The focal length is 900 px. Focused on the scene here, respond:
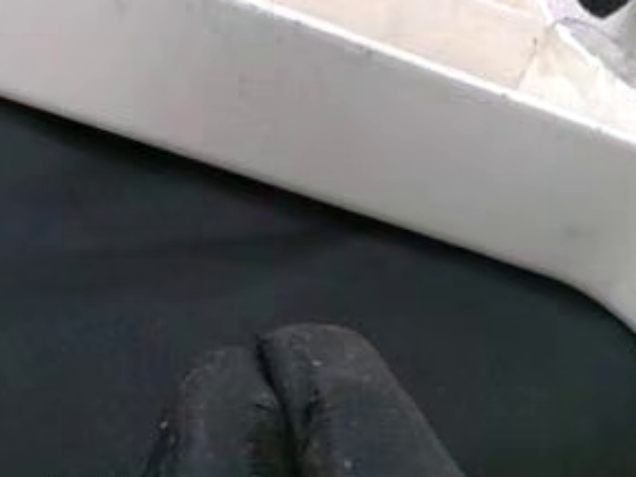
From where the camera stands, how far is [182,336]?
13.6 centimetres

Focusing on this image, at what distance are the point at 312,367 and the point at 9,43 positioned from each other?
0.104 meters

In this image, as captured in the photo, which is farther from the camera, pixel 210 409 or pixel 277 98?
pixel 277 98

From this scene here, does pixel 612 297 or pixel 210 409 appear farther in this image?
pixel 612 297

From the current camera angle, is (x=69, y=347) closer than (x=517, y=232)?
Yes

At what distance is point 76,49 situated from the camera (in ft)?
0.512

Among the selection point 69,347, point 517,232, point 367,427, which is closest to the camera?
point 367,427

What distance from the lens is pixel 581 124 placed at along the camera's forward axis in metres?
0.165

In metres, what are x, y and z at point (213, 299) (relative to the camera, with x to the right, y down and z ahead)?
(-0.017, 0.010, 0.145)

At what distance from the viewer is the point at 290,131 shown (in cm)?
16.6

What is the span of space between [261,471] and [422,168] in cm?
11.1

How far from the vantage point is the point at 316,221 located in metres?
0.174

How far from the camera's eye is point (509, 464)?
146 millimetres

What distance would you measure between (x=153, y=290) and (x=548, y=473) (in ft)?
0.231

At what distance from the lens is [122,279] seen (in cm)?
13.9

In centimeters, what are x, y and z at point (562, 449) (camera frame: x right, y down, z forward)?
(4.0, 3.5, 15.3)

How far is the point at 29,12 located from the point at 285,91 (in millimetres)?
47

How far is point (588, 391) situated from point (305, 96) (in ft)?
0.239

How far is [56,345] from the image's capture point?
12.4 centimetres

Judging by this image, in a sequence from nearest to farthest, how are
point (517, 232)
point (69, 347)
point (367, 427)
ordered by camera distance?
1. point (367, 427)
2. point (69, 347)
3. point (517, 232)

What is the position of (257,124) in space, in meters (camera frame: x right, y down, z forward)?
(-0.011, -0.021, 0.165)

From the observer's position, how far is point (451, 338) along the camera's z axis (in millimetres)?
162

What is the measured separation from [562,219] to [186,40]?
78 mm
